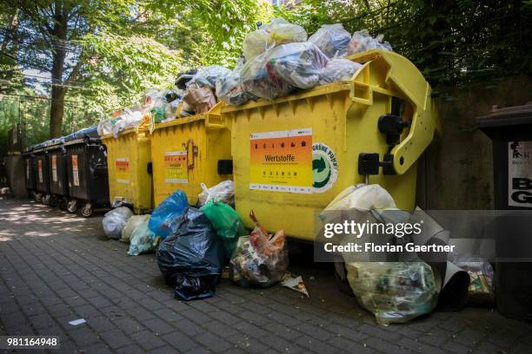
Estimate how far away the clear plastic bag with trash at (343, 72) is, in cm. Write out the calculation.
Edge pixels: (319, 72), (362, 65)
True size: about 35.4 cm
Apparent size = sqrt((362 - 319)^2 + (72 - 65)^2) = 44 px
Focal length: about 380 px
Depth = focal length * true size / apparent size = 380 * 35.4 / 44 = 305.7 cm
